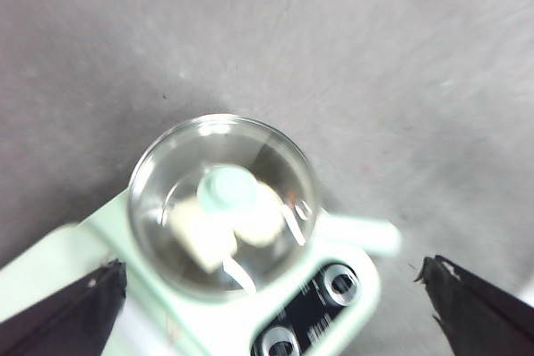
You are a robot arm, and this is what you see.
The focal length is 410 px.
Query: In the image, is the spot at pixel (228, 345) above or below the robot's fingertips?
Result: below
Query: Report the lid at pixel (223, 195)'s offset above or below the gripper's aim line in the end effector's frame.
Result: down by 4.4 cm
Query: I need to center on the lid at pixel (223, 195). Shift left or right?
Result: left
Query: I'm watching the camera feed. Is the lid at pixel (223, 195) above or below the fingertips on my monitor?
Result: above
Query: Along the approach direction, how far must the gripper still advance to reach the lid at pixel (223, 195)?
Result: approx. 15.7 cm
